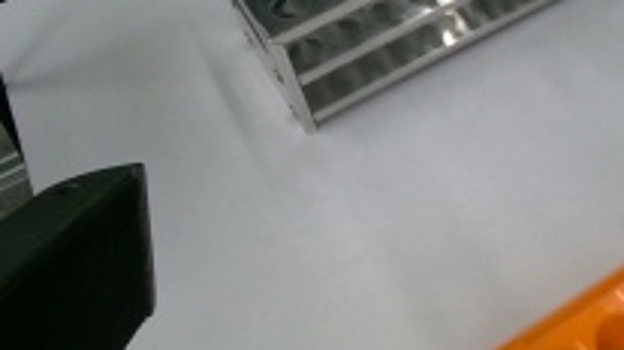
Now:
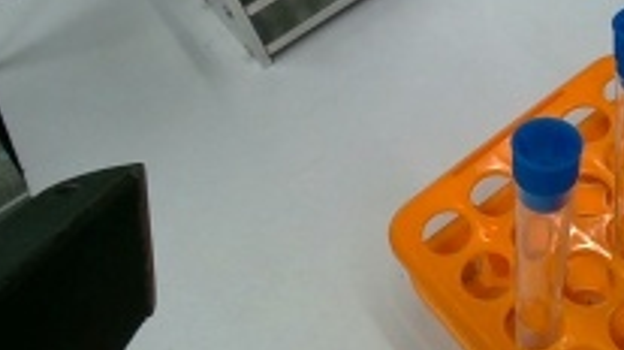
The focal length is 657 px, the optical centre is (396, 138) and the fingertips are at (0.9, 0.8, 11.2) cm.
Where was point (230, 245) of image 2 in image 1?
[258, 346]
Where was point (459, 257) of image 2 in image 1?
out of view
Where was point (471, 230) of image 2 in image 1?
out of view
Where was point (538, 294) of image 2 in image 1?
out of view
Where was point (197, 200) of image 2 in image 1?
[225, 282]
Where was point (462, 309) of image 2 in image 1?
out of view
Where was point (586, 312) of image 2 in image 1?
out of view
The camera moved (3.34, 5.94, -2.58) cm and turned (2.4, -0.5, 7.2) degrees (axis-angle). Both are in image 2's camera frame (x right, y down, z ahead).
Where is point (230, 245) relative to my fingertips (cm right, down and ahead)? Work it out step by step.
Match in image 1: (258, 346)
Lens distortion: small
Corrected for the turn = (258, 346) rotated by (-2.4, 0.5, -7.2) degrees = (291, 392)
Disparity in y = 392 − 245 = 147 px
Pixels from centre = 392 − 138 = 254 px
Depth = (focal length × move down − pixels from centre × move ahead) / disparity = (657 × 5.94 − 254 × (-2.58)) / 147 = (3902.58 − (-655.32)) / 147 = 4557.9 / 147 = 31.0 cm
Right of the camera = (x − centre x) × depth / focal length = (230 − 396) × 31.0 / 657 = -7.8 cm
Down from the camera = (y − centre y) × depth / focal length = (245 − 138) × 31.0 / 657 = 5.0 cm
From the fingertips = (right, down, depth) − fingertips = (-7.8, 5.0, 31.0) − (0.9, 0.8, 11.2) = (-8.7, 4.2, 19.8) cm
Between the fingers? no
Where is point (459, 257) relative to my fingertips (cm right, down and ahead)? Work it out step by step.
Match in image 1: out of view, so can't triangulate
Depth by eye ≈ 22.2 cm
Right of the camera = (x − centre x) × depth / focal length = (459 − 396) × 22.2 / 657 = 2.1 cm
Down from the camera = (y − centre y) × depth / focal length = (257 − 138) × 22.2 / 657 = 4.0 cm
From the fingertips = (right, down, depth) − fingertips = (2.1, 4.0, 22.2) − (0.9, 0.8, 11.2) = (1.2, 3.2, 11.0) cm
Between the fingers? no
